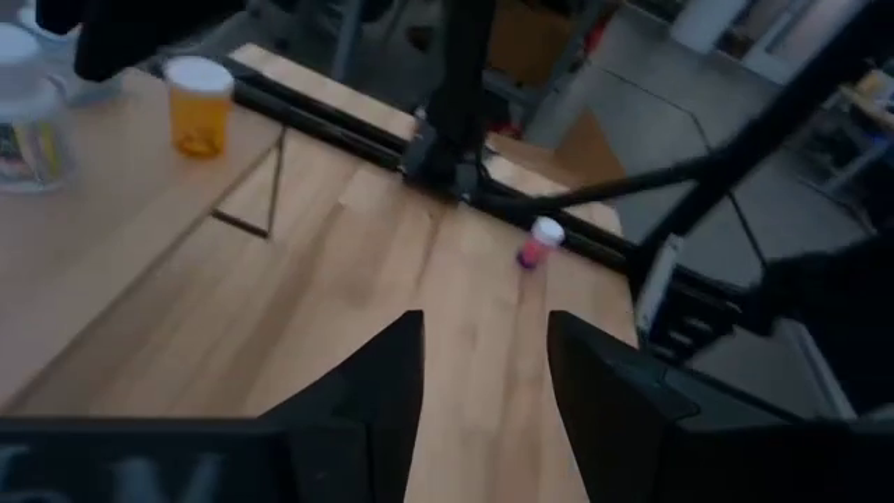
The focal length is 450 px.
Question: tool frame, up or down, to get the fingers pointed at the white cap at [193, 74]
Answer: up

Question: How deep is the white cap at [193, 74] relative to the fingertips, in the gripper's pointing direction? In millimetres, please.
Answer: 272 mm

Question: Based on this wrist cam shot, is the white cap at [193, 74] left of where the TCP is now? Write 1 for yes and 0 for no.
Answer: 1

